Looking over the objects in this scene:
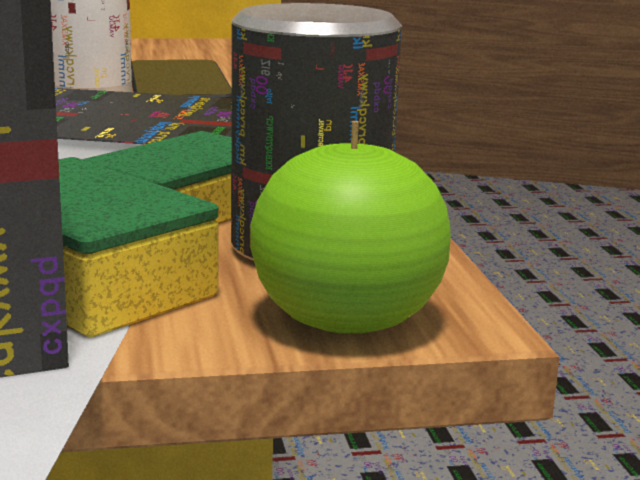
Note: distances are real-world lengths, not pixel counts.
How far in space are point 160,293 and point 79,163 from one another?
0.321 ft

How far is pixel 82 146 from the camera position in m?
0.613

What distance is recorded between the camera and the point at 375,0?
3.621 metres

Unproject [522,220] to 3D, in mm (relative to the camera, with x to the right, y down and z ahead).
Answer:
(608, -59, 3270)

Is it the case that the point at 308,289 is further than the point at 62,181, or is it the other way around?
the point at 62,181

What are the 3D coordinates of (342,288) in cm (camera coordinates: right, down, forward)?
(0.8, 1.7, 38.6)

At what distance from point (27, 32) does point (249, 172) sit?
148 millimetres

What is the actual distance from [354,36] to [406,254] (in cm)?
10.7

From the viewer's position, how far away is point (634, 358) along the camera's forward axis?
2.360 meters

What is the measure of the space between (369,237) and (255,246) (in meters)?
0.049

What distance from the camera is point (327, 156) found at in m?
0.401

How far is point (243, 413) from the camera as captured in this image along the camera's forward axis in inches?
15.51

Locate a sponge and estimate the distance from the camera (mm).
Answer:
[132, 247], 411 mm

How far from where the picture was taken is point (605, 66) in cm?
352.6

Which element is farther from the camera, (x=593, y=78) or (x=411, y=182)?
(x=593, y=78)

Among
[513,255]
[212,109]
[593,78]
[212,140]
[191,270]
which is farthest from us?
[593,78]

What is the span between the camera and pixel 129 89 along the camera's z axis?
31.67 inches

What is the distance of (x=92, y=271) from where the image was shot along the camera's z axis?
1.310 ft
